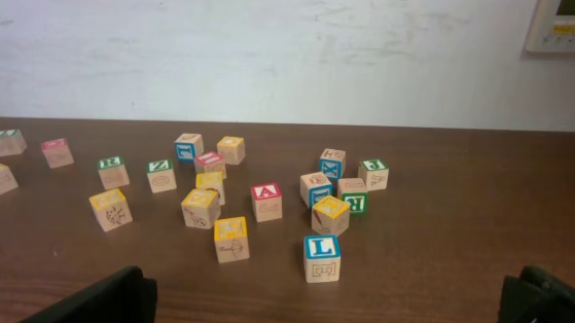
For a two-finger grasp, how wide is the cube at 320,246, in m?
approx. 0.031 meters
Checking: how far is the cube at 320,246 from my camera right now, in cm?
approx. 30.1 centimeters
